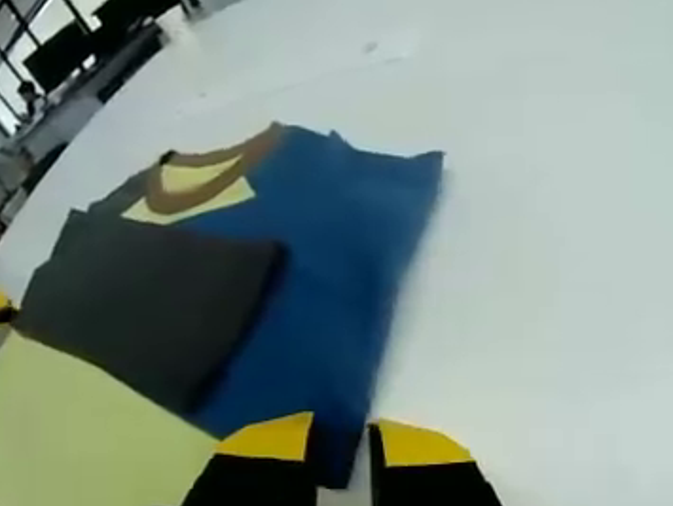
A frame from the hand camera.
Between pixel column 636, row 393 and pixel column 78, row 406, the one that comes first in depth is pixel column 636, row 393.
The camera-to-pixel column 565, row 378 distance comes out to 0.106 meters.
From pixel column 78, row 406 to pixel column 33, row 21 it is 5.196 meters.
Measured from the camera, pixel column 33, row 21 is 3.052 meters away.
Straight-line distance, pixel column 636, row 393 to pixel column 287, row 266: 0.146 meters.
